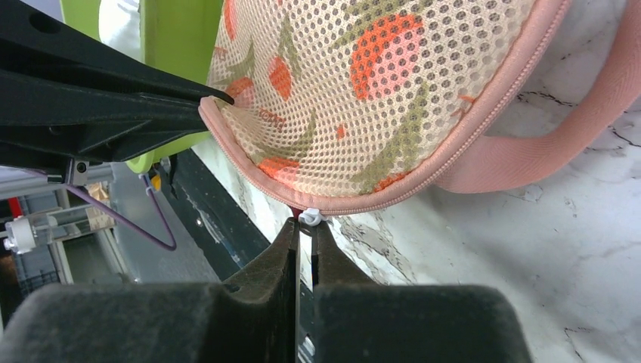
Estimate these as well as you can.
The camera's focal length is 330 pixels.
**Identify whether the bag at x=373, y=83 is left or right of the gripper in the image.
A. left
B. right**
B

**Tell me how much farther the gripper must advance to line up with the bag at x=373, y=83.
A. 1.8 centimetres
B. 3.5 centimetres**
A

